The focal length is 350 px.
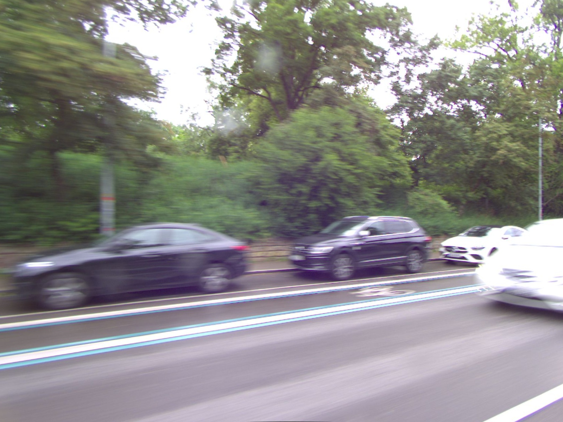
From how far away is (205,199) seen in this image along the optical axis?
12.9 m

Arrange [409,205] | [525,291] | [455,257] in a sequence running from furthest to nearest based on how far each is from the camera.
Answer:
[409,205] → [455,257] → [525,291]

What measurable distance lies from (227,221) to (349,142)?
5309mm

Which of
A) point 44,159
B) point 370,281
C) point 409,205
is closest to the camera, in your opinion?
point 370,281

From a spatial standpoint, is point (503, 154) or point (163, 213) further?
point (503, 154)

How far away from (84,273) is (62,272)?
331 mm

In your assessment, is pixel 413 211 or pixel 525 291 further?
pixel 413 211

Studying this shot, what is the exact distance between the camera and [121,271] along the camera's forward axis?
6.48 meters

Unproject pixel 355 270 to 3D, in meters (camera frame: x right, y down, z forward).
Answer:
(2.21, 1.72, 10.25)

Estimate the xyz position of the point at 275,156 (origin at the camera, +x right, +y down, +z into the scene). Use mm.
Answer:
(-220, -1926, 12692)

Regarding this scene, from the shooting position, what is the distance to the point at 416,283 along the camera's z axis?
26.2 feet

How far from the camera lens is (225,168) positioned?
624 inches

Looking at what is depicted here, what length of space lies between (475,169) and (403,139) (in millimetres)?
6859

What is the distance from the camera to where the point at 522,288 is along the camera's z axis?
6035 millimetres

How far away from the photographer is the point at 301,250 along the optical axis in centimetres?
939

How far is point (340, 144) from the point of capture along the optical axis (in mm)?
13081

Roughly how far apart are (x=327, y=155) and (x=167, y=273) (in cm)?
649

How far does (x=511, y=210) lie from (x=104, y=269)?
23591mm

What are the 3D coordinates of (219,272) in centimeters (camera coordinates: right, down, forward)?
(-132, 127, 746)

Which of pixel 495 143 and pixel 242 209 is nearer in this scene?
pixel 242 209

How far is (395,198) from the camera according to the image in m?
19.5

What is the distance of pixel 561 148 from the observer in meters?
28.7

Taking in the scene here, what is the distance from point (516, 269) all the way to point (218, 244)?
19.3 feet
